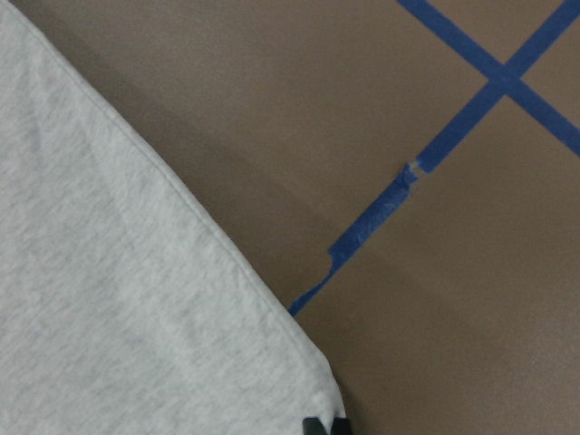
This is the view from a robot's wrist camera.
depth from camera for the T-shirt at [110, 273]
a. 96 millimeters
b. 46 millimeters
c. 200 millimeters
c. 200 millimeters
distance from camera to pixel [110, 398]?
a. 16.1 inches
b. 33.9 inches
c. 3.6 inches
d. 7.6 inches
d. 7.6 inches
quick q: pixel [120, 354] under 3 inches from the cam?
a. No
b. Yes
a. No
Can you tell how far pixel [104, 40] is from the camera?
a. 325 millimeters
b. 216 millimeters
b. 216 millimeters
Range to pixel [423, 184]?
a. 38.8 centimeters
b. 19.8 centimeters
b. 19.8 centimeters
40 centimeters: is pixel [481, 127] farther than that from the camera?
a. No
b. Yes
a. No
